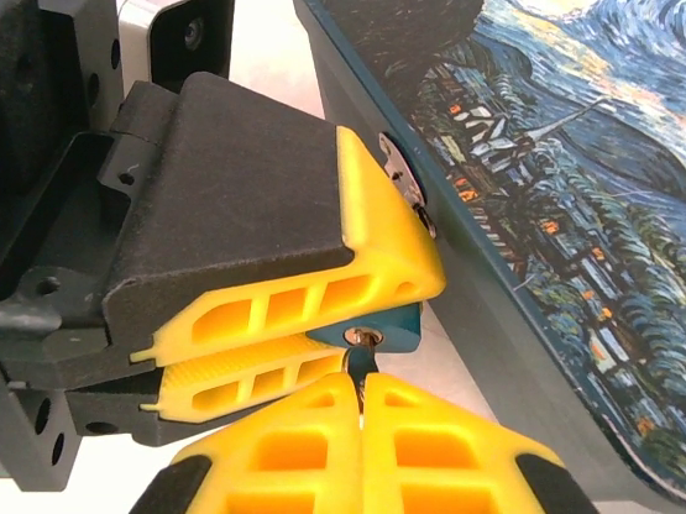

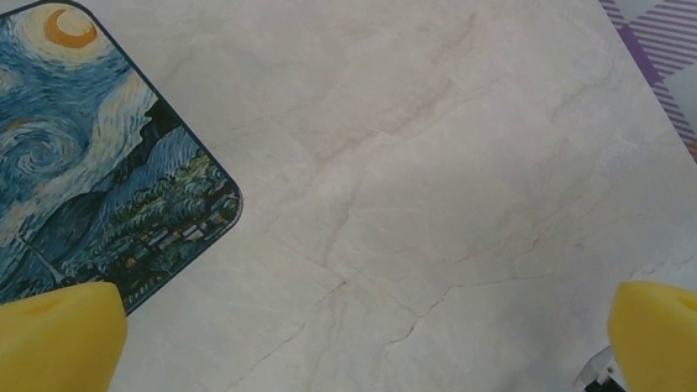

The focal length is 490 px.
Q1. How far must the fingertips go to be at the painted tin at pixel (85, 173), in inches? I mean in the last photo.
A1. 6 in

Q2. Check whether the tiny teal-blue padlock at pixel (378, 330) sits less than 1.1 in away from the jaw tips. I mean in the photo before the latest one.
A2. yep

